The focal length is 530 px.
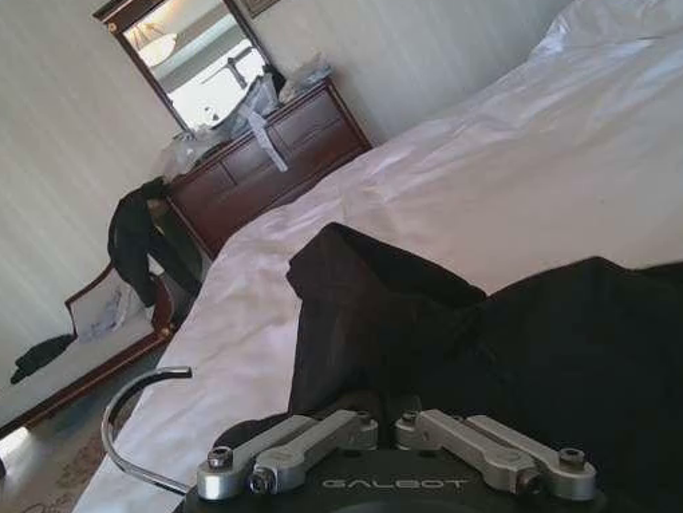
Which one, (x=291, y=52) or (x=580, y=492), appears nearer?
(x=580, y=492)

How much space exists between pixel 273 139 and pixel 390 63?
0.942m

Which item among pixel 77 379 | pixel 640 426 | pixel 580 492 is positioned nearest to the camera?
pixel 580 492

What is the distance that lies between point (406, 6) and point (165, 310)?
90.34 inches

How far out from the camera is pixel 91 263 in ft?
11.863

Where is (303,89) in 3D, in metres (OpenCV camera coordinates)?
(-0.207, -0.912, 2.917)

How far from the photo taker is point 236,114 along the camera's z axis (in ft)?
9.730

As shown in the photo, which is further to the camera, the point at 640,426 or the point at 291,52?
the point at 291,52

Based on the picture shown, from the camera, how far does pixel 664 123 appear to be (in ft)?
1.842

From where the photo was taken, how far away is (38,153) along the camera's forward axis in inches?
134.03

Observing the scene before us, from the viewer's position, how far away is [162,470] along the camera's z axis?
54.6 centimetres

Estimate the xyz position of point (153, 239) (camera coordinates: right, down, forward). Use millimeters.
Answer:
(-981, -89, 2764)

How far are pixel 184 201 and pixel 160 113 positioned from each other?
2.263 feet

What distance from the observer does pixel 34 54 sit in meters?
3.241

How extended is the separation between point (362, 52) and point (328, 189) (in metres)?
2.154

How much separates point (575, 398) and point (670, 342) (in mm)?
53

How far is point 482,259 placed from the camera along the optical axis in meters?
0.557

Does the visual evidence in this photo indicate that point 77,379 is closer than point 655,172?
No

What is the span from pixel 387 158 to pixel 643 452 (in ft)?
3.863

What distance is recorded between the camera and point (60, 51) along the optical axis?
10.631 feet

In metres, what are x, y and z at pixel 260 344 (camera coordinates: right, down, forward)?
(-0.104, 0.114, 0.673)

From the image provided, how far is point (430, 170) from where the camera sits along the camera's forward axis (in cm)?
99.3

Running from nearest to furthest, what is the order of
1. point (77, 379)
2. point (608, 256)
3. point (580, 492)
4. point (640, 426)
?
1. point (580, 492)
2. point (640, 426)
3. point (608, 256)
4. point (77, 379)
